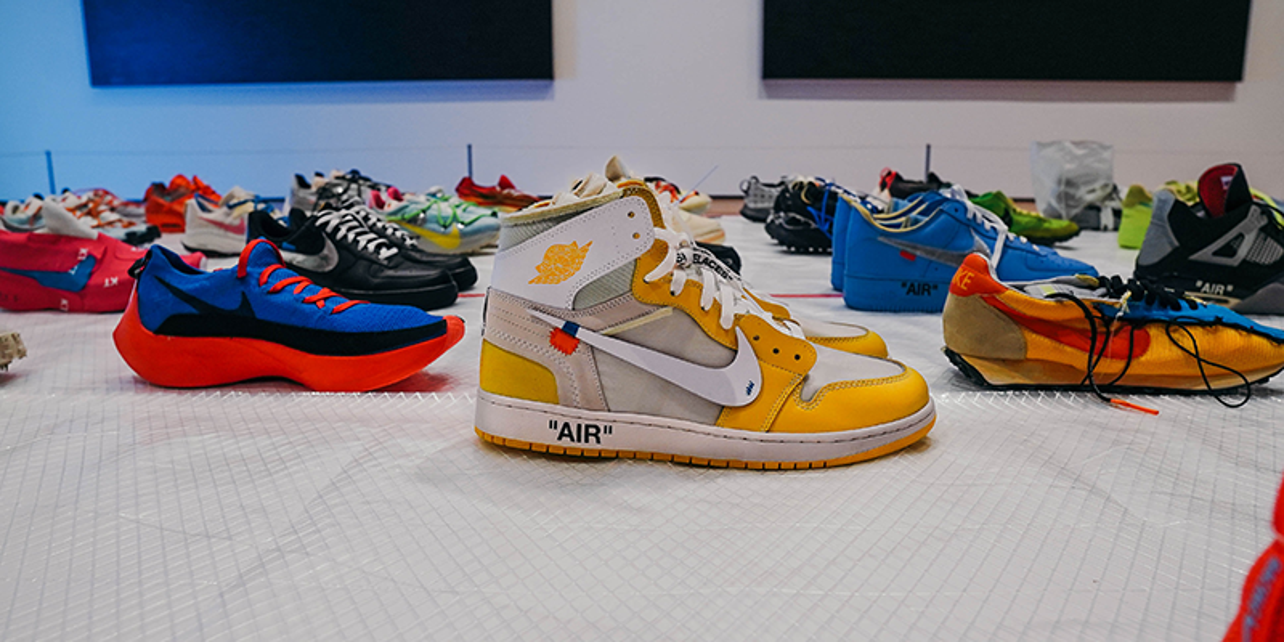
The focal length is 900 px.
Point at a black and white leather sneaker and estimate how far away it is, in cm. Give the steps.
Pixel: (353, 259)
Endpoints: (251, 217), (455, 299)
Span in the image = sqrt((455 - 251)^2 + (299 - 217)^2) = 220 px
Real span ≈ 26.3 cm
Distance = focal length * real span / span in the image = 900 * 26.3 / 220 = 107.6 cm
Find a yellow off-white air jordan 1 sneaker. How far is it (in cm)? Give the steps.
Pixel: (666, 353)
Endpoints: (490, 292), (920, 437)
Span in the image = sqrt((920 - 490)^2 + (437 - 292)^2) = 454 px
Real span ≈ 29.1 cm
Distance = focal length * real span / span in the image = 900 * 29.1 / 454 = 57.7 cm
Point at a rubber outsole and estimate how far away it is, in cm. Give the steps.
Pixel: (708, 461)
Endpoints: (477, 435), (926, 435)
Span in the image = 926 - 477 = 449 px
Real span ≈ 30.0 cm
Distance = focal length * real span / span in the image = 900 * 30.0 / 449 = 60.1 cm
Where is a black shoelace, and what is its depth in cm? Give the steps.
Pixel: (1169, 329)
Endpoints: (1053, 292), (1252, 394)
Span in the image = sqrt((1252 - 1053)^2 + (394 - 292)^2) = 224 px
Real span ≈ 18.0 cm
Distance = focal length * real span / span in the image = 900 * 18.0 / 224 = 72.3 cm
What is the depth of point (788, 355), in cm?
59.2
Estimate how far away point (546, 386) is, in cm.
58.2
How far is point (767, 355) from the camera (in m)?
0.588
